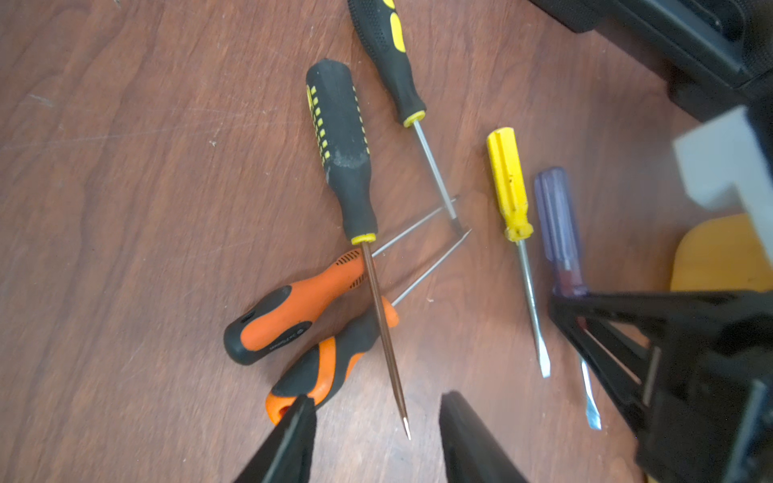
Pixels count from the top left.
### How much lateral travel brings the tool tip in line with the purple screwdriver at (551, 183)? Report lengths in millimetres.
About 113 millimetres right, I think.

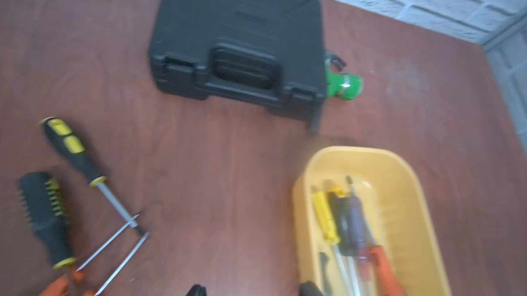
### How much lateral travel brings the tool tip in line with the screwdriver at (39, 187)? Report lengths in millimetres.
About 215 millimetres left, I think.

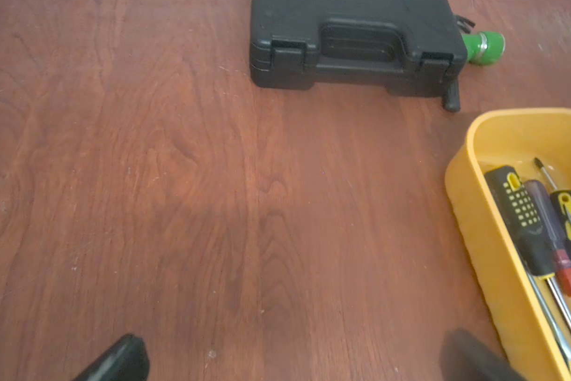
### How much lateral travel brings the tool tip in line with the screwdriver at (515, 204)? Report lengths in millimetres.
About 187 millimetres right, I think.

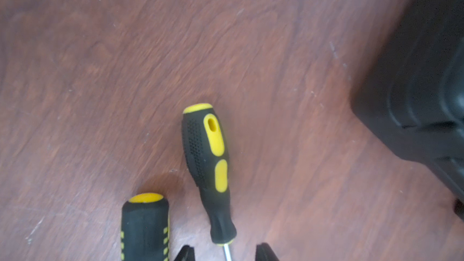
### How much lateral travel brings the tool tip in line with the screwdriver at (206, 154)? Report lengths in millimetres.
About 12 millimetres left, I think.

